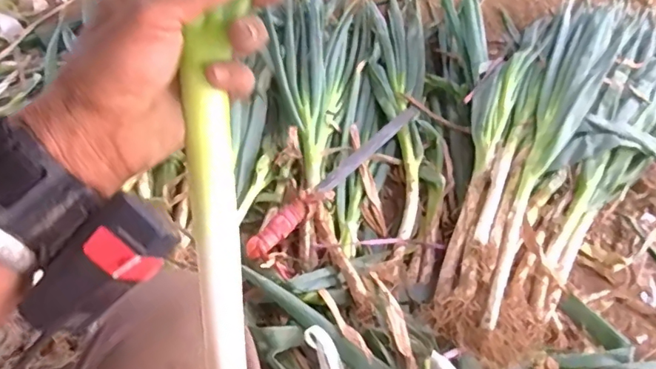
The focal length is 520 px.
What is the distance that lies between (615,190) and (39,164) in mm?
901

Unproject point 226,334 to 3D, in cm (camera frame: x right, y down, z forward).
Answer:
(-5.5, 8.0, 27.6)

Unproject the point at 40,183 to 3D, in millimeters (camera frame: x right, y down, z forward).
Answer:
(-116, 0, 207)

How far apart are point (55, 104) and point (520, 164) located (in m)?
0.799

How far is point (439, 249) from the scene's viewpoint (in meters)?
0.853

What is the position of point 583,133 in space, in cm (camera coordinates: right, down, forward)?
(43.9, -8.7, 88.6)

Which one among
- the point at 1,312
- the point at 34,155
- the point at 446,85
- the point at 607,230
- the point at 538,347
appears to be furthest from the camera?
the point at 446,85

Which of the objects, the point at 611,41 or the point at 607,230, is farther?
the point at 611,41

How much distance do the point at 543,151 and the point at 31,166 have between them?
32.83 inches

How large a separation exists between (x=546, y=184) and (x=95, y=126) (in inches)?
31.31

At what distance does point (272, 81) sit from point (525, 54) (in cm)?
51.3

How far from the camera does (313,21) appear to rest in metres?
1.152

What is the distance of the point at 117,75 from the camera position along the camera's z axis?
0.690 feet

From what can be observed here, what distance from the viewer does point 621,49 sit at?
1.039m

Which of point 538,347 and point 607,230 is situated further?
point 607,230

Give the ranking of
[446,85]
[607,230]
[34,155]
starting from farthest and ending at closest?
1. [446,85]
2. [607,230]
3. [34,155]

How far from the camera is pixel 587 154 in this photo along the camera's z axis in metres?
0.870

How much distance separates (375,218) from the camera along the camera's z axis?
0.889 metres

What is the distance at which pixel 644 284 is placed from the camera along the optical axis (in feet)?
2.774

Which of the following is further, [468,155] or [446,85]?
[446,85]

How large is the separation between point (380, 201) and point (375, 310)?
243 millimetres

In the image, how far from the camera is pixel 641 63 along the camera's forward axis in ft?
3.344

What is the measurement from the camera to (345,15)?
1221 mm
